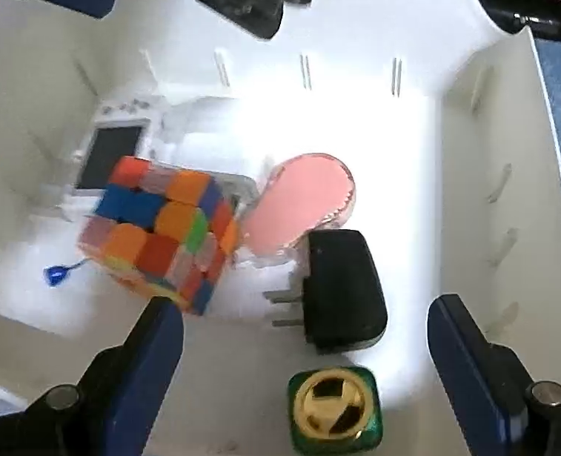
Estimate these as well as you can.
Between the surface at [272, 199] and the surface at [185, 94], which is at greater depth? the surface at [185, 94]
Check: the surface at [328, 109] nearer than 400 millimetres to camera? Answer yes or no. yes
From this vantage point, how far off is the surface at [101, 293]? 238 millimetres
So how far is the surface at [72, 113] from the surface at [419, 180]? 240 millimetres
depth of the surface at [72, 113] 298 millimetres
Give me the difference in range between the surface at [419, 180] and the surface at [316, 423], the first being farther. 88 millimetres
